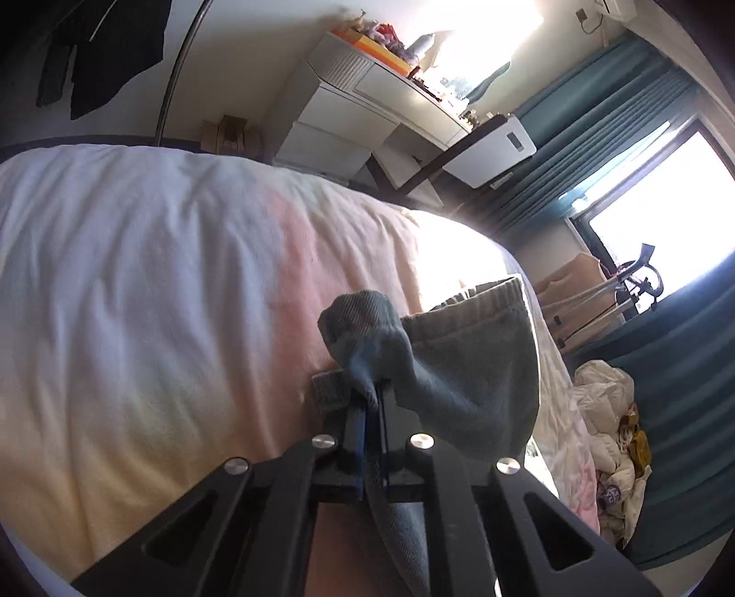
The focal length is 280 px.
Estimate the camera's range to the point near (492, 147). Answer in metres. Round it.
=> 0.80 m
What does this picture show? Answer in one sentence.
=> A black two-fingered gripper is holding a piece of grey-blue fabric over a bed with pastel-coloured bedding.
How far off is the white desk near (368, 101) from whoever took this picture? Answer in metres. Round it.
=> 0.73 m
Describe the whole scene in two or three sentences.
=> The photo is a tilted, wide-angle view of a bedroom, with a dark gripper pinching a grey-blue cloth item above a bed covered in pale, multicoloured bedding. Behind the bed are white furniture with drawers and assorted items on top, and dark clothing hanging at the upper left. On the right, teal curtains hang beside a bright window, with a pile of pale fabric below.
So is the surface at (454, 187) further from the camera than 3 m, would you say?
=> No
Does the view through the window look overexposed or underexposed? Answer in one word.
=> Overexposed
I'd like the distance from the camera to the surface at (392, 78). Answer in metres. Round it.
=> 0.67 m
